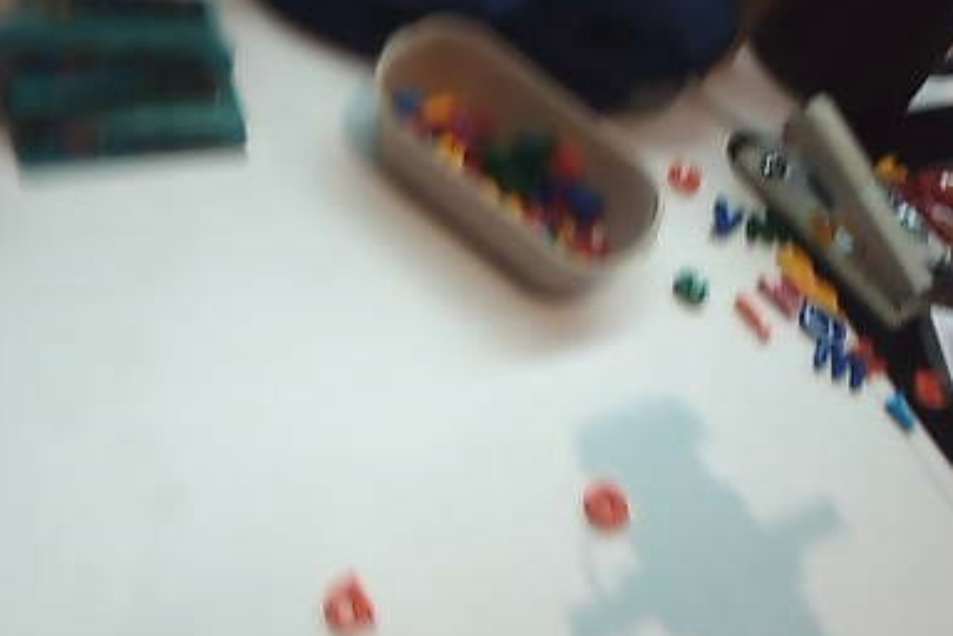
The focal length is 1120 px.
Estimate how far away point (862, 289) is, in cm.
76.5
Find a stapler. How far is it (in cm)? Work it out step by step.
Location: (815, 180)
Edge pixels: (784, 137), (906, 321)
Size in pixels = √((906 - 784)² + (321 - 137)²) = 221 px
Physical size ≈ 15.8 cm
Distance from the camera = focal length × physical size / size in pixels = 1120 × 15.8 / 221 = 80.1 cm
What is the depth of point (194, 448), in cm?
54.0
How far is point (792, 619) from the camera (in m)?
0.605
